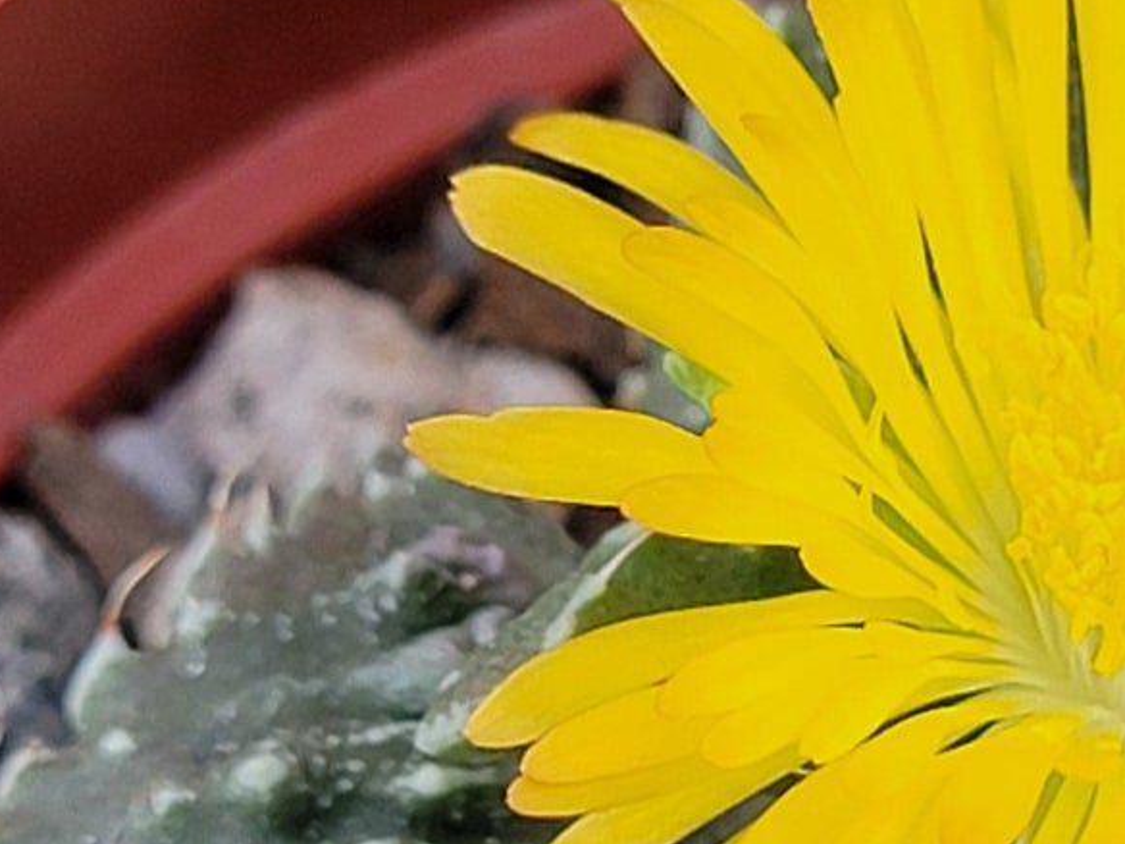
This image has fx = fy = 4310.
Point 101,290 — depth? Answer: approximately 15.2 cm
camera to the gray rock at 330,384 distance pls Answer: approximately 14.9 cm
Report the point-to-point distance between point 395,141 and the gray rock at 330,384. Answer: approximately 1.1 cm
